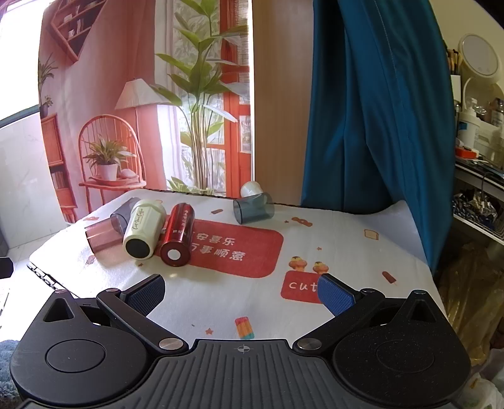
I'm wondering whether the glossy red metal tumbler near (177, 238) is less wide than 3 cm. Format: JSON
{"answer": false}
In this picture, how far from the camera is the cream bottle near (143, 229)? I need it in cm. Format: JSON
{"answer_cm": 45.1}
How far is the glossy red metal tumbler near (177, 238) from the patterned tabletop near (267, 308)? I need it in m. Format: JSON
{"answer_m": 0.216}
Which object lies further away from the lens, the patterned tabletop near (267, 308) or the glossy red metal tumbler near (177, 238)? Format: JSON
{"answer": "glossy red metal tumbler"}
